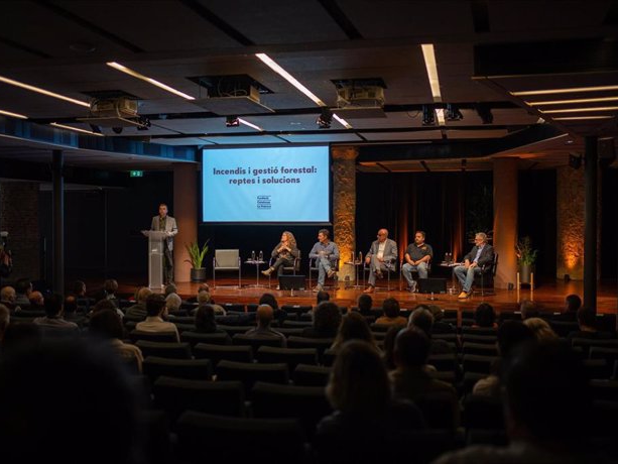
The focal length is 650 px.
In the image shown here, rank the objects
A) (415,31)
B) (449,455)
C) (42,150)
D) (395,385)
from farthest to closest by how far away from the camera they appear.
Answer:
(42,150) > (415,31) > (395,385) > (449,455)

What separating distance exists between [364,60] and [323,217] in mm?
7239

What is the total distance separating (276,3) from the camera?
402 cm

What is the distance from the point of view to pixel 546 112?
730 centimetres

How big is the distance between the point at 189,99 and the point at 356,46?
3.81 m

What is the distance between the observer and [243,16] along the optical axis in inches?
168

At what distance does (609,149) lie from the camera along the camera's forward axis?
27.7 feet

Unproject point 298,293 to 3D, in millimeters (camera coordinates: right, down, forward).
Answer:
(-193, 1168, 12413)

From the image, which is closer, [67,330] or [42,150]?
[67,330]

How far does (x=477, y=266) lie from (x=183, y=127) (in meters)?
5.73

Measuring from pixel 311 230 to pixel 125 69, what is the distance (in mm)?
11610

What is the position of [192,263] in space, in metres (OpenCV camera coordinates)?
(-2.64, 0.72, 14.59)

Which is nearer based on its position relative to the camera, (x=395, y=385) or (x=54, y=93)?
(x=395, y=385)

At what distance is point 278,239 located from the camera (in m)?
18.4

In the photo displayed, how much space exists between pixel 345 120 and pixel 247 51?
553 cm

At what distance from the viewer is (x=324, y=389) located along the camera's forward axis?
117 inches

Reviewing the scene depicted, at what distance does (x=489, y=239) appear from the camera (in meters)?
15.7

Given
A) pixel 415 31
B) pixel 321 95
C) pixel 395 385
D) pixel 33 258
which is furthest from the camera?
pixel 33 258

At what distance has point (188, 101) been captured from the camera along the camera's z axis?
8349 millimetres

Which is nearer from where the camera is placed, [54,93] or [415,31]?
[415,31]

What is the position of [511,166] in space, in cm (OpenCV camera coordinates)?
(421, -135, 1349)

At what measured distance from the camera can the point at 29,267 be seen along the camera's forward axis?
1617 centimetres

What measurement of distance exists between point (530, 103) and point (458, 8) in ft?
9.51
